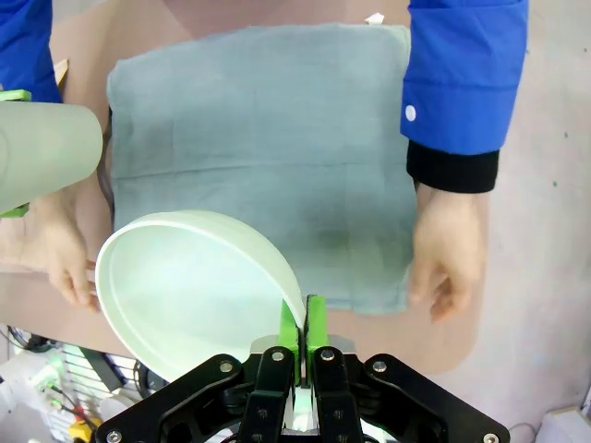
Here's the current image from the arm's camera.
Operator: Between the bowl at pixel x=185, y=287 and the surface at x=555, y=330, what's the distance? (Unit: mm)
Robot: 1777
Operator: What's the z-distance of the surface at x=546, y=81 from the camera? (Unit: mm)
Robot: 1105
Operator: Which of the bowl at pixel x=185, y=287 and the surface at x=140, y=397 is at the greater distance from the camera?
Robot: surface at x=140, y=397
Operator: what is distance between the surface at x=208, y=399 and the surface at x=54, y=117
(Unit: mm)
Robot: 206
